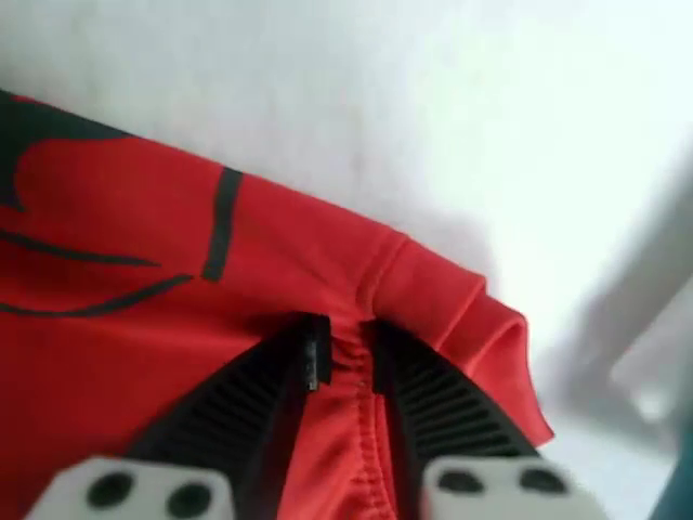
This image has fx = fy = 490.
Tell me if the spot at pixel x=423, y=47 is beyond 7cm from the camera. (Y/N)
Y
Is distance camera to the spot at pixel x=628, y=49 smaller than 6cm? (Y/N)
N
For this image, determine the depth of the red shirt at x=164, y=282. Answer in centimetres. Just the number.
10.6
